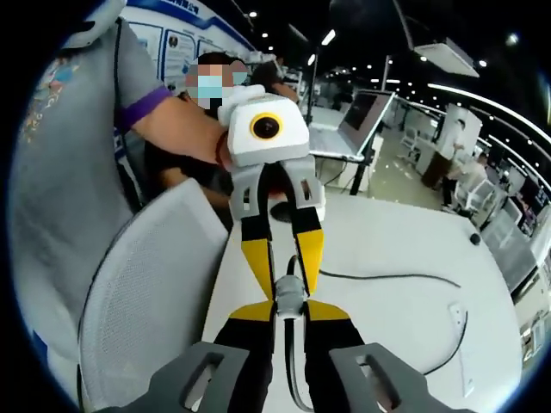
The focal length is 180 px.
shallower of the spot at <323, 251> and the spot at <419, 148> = the spot at <323, 251>
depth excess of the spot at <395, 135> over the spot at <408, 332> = 145.2 in
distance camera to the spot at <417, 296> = 12.6 in
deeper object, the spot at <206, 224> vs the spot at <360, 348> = the spot at <206, 224>
